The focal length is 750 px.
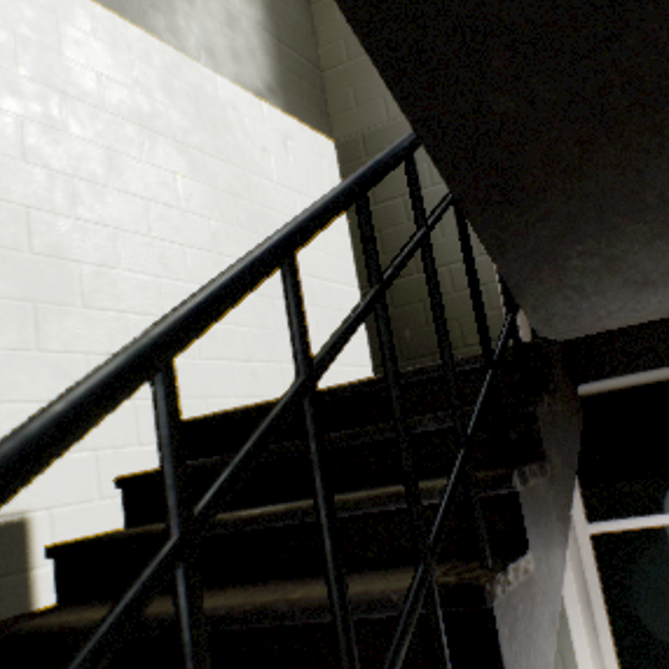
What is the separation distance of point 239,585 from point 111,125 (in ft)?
6.36

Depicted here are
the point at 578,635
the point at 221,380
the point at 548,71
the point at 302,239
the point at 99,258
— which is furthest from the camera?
the point at 578,635

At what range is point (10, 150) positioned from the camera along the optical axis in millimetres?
2604

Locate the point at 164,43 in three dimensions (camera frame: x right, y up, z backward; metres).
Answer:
(-0.78, 1.37, -3.48)

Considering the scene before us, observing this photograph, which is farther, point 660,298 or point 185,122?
point 185,122

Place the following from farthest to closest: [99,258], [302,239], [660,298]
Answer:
[99,258], [660,298], [302,239]

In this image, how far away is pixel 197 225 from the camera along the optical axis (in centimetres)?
341

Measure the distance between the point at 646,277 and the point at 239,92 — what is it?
268 centimetres

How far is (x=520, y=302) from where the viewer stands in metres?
2.09

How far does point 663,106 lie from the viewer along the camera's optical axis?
4.92ft

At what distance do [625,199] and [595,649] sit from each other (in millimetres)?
3035

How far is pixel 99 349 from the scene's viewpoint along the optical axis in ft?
9.06

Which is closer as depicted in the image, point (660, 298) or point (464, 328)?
point (660, 298)

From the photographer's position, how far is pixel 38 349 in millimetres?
2541

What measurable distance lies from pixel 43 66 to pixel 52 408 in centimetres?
248

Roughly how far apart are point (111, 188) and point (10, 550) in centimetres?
138

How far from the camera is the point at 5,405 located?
240cm

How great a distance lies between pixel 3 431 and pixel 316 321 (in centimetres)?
202

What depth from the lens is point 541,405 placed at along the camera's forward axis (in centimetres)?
206

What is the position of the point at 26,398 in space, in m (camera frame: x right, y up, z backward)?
(-0.95, -0.19, -2.46)

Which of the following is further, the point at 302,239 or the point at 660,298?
the point at 660,298

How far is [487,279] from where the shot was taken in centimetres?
426

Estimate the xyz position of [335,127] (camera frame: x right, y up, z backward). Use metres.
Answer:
(0.02, 1.37, -4.84)
